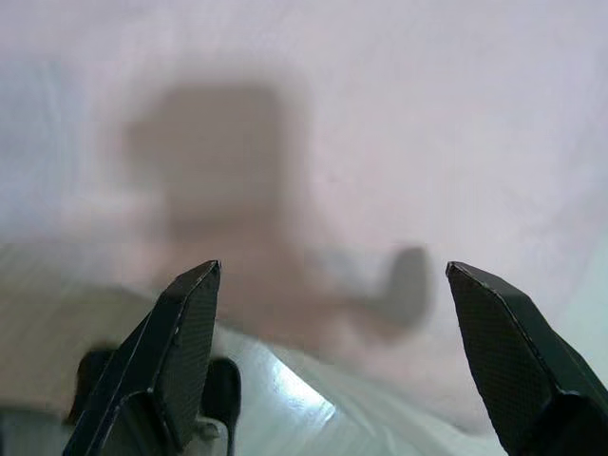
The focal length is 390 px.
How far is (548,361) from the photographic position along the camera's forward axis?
2.72 inches

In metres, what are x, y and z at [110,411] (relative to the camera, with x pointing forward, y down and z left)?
(0.062, 0.030, 0.031)

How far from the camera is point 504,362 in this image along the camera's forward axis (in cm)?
8.0

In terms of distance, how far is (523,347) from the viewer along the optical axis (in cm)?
7.4

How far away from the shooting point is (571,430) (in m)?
0.067

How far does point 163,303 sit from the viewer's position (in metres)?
0.081

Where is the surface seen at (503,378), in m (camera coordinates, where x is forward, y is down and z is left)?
(0.080, 0.032, -0.042)

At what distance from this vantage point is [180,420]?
0.246 feet

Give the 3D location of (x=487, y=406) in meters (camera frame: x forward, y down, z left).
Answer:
(0.087, 0.041, -0.042)

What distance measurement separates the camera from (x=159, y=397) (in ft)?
0.219

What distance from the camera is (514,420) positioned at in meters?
0.076

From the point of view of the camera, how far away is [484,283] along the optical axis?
9.1cm
